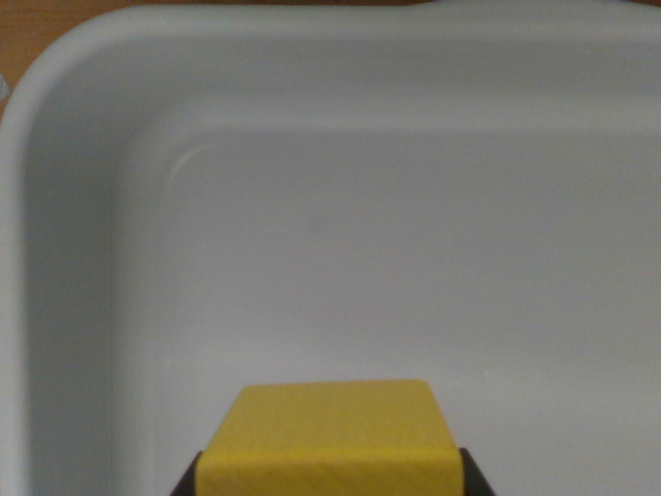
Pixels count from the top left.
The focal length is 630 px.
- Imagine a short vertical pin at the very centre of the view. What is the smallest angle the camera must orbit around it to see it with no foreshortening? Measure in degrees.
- 84 deg
